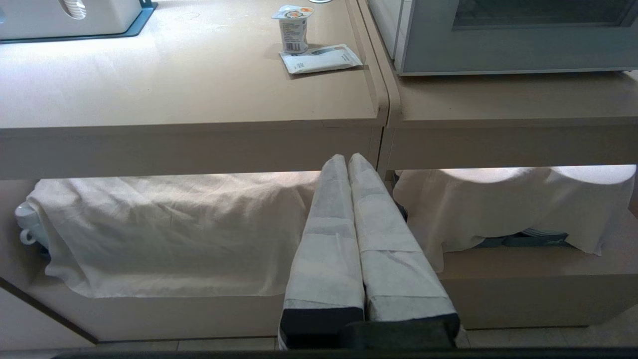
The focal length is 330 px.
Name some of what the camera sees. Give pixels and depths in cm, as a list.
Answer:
- flat white packet (321, 58): 53.2 cm
- cup (292, 29): 52.9 cm
- adjoining table (174, 85): 49.1 cm

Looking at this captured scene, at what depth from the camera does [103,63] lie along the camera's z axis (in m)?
0.544

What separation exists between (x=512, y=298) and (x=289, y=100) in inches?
33.26

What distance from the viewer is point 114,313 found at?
0.877 m

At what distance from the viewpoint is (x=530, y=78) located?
50.1 centimetres

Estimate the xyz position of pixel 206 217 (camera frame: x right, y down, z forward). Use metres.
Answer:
(-0.257, 0.078, 0.739)

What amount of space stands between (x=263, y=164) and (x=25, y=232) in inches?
25.83

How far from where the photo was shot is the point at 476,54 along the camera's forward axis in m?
0.461

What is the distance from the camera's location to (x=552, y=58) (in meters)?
0.469

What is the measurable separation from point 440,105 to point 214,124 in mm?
310

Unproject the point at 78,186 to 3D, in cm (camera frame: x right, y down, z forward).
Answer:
(-56.5, 0.7, 75.5)

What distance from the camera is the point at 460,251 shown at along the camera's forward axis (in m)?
0.838

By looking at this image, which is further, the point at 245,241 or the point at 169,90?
the point at 245,241

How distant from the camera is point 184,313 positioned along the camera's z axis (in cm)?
87.5

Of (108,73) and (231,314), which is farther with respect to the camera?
(231,314)

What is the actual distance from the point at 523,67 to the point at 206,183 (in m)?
0.658

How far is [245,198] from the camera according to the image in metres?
0.731

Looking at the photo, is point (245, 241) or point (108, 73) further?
point (245, 241)
